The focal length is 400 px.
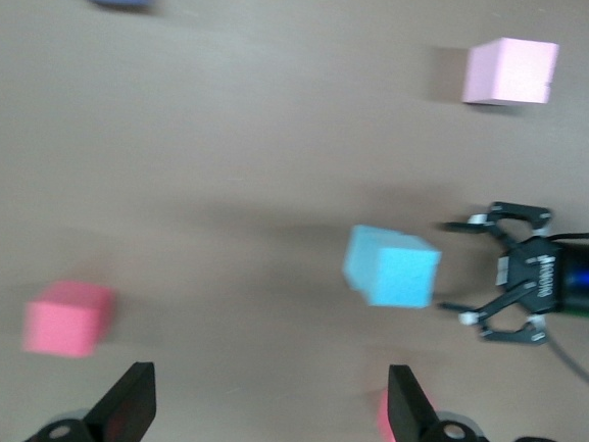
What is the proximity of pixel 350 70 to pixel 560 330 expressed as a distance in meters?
0.474

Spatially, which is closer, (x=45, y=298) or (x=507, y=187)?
(x=45, y=298)

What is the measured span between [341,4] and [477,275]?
37.7cm

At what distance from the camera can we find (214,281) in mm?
494

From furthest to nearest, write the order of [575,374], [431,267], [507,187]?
[575,374] → [507,187] → [431,267]

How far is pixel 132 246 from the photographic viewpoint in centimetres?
47.2

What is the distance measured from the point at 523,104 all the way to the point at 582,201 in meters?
0.184

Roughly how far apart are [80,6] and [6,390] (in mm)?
471

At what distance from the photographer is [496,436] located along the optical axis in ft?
1.980

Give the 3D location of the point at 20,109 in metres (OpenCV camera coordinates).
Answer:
(-0.292, -0.119, 0.422)

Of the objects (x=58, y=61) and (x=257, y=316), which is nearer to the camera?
(x=58, y=61)

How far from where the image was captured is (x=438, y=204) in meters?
0.496

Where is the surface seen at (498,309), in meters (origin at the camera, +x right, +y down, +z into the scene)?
(0.217, 0.094, 0.415)

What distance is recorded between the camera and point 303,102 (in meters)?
0.449

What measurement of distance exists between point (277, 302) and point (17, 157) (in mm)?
340

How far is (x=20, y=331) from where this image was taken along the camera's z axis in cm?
48.6

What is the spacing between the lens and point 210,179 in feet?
1.513

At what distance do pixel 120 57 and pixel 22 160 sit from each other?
0.158 metres

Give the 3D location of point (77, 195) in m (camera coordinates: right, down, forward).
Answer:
(-0.248, -0.029, 0.450)

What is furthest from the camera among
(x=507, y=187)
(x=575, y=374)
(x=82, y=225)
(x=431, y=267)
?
(x=575, y=374)

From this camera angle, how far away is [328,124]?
0.458m

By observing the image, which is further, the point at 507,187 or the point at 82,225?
the point at 507,187

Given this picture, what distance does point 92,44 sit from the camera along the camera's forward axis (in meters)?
0.413
